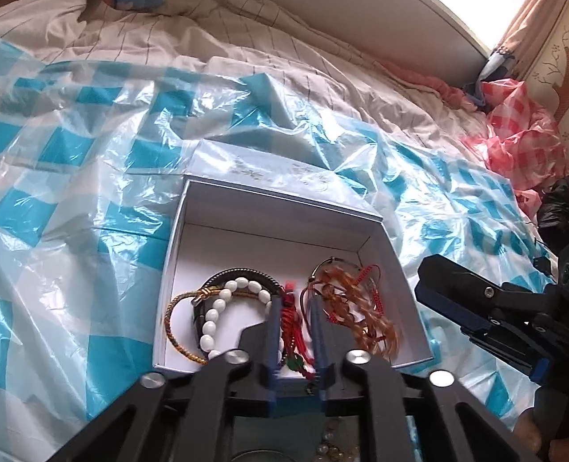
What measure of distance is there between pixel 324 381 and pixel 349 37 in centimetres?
104.5

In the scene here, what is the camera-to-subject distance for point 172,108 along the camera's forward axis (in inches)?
12.28

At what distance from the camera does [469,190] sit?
1.690 ft

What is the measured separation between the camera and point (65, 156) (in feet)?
0.674

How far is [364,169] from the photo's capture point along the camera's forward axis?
1.172 ft

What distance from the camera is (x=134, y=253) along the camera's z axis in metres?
0.175

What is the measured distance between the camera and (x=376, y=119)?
577mm

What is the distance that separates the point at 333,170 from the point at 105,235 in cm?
29.5

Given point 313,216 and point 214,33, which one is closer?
point 313,216

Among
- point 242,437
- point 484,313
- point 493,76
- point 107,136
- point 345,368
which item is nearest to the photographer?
point 345,368

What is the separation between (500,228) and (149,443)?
597 mm

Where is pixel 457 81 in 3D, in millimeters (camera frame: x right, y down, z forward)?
(810, -713, 961)

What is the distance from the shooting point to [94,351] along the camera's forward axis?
4.65 inches

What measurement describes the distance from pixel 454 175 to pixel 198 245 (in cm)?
58.3

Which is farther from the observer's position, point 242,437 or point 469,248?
point 469,248

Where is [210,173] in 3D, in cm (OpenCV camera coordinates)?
(-5.7, -4.4, 20.3)

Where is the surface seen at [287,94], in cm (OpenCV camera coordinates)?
(0.4, -21.1, 38.7)

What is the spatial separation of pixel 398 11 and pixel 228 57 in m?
0.771

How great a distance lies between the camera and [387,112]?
59.7cm

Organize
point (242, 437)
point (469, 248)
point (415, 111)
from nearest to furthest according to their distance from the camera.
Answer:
1. point (242, 437)
2. point (469, 248)
3. point (415, 111)

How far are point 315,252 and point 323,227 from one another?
0.025 metres

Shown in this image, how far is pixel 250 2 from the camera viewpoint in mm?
608

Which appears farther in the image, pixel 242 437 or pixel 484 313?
pixel 242 437
